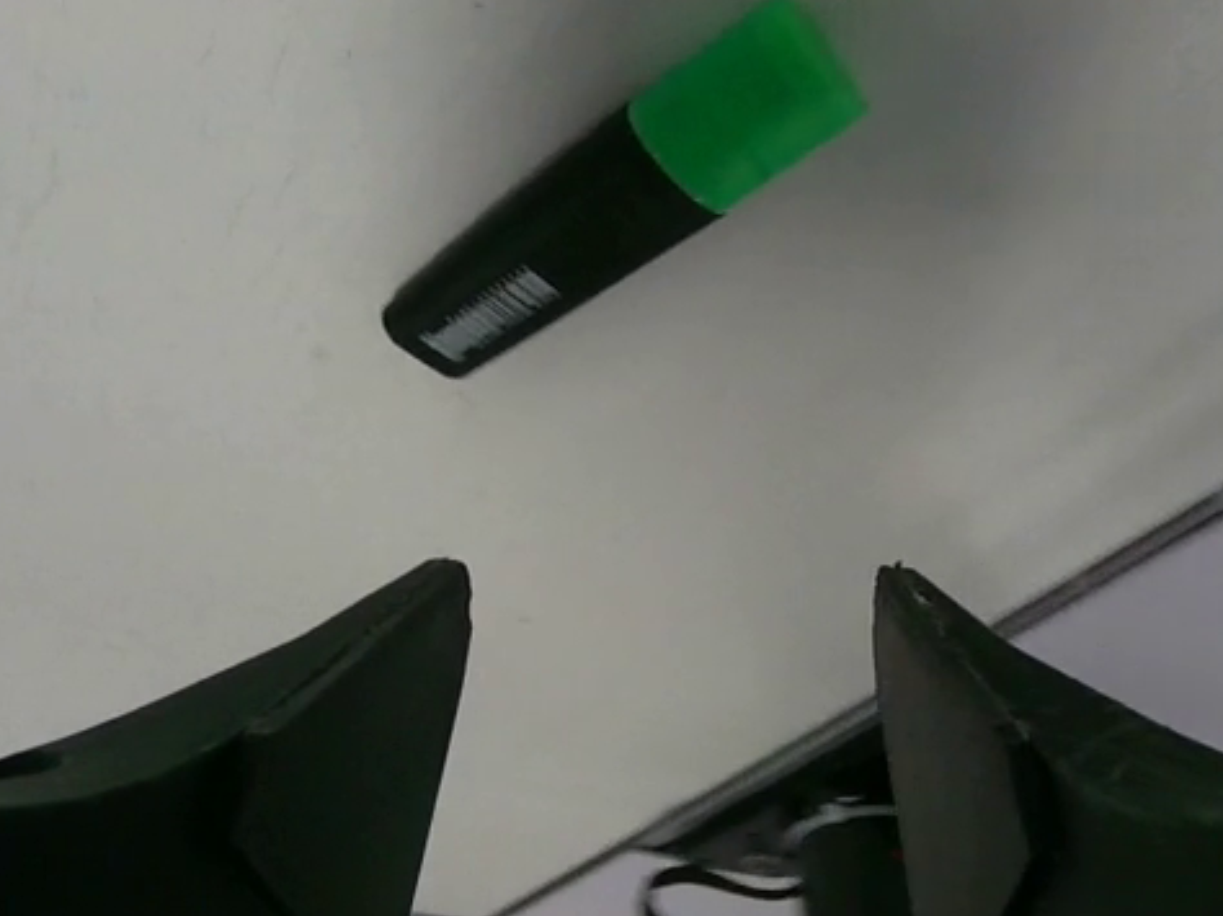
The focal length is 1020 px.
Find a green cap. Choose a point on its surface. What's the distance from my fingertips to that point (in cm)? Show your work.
Where the fingertips would meet: at (666, 586), depth ≈ 14.9 cm
Green cap: at (765, 94), depth ≈ 16.6 cm
Ahead = object depth - fingertip depth = 16.6 - 14.9 = 1.7 cm
Right of the fingertips ≈ 1.6 cm
Down from the fingertips ≈ -7.9 cm
Distance = √(ahead² + right² + down²) = √(1.7² + 1.6² + (-7.9)²) = 8.2 cm
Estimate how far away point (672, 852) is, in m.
0.49
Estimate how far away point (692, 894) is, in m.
0.54
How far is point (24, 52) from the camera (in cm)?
17.0
